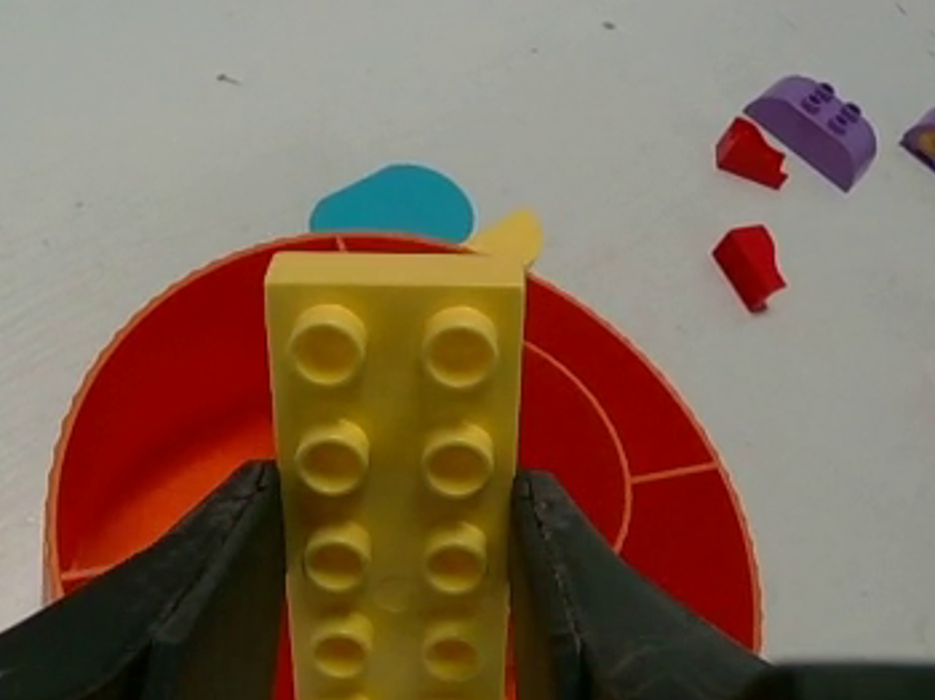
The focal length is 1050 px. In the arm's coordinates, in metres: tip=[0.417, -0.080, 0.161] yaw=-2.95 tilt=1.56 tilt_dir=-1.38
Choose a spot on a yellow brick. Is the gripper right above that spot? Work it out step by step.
Yellow brick: at (394, 348)
Where the gripper would land: (399, 488)
Offset right in the image ≈ -0.007 m
Offset up in the image ≈ 0.005 m
Image right, in the arm's axes = (cos(yaw), sin(yaw)) = (cos(-2.95), sin(-2.95)) = (-0.982, -0.190)
Image up, in the arm's axes = (-sin(yaw), cos(yaw)) = (0.190, -0.982)
Move = offset right × image right + offset up × image up = -0.007 × (-0.982, -0.190) + 0.005 × (0.190, -0.982) = (0.008, -0.004) m
Goal = tip + move = (0.417, -0.080) + (0.008, -0.004) = (0.425, -0.084) m
Distance to move = √(0.008² + (-0.004)²) = 0.009 m
Lined up (within 0.02 m)? 0.009 < 0.02, so yes
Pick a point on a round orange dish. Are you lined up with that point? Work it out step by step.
Round orange dish: at (174, 402)
Where the gripper would land: (399, 488)
Offset right in the image ≈ -0.034 m
Offset up in the image ≈ 0.073 m
Image right, in the arm's axes = (cos(yaw), sin(yaw)) = (cos(-2.95), sin(-2.95)) = (-0.982, -0.190)
Image up, in the arm's axes = (-sin(yaw), cos(yaw)) = (0.190, -0.982)
Move = offset right × image right + offset up × image up = -0.034 × (-0.982, -0.190) + 0.073 × (0.190, -0.982) = (0.047, -0.065) m
Goal = tip + move = (0.417, -0.080) + (0.047, -0.065) = (0.464, -0.145) m
Distance to move = √(0.047² + (-0.065)²) = 0.080 m
Lined up (within 0.02 m)? 0.080 ≥ 0.02, so no
